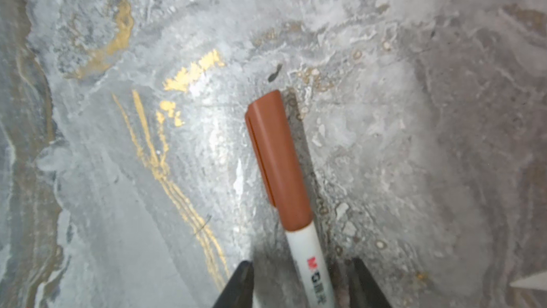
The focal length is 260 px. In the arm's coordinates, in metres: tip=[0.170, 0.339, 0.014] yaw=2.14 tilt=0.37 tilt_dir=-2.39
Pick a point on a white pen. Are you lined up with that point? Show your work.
White pen: pixel (315, 284)
Spot straight below the gripper: (304, 275)
Offset right in the image ≈ 0.004 m
Offset up in the image ≈ 0.002 m
Image right, in the arm's axes = (cos(yaw), sin(yaw)) = (cos(2.14), sin(2.14)) = (-0.539, 0.842)
Image up, in the arm's axes = (-sin(yaw), cos(yaw)) = (-0.842, -0.539)
Move = offset right × image right + offset up × image up = 0.004 × (-0.539, 0.842) + 0.002 × (-0.842, -0.539) = (-0.004, 0.002) m
New position = tip + move = (0.170, 0.339) + (-0.004, 0.002) = (0.166, 0.341) m
Length of the move = √((-0.004)² + 0.002²) = 0.004 m
Lined up (within 0.02 m)? 0.004 < 0.02, so yes
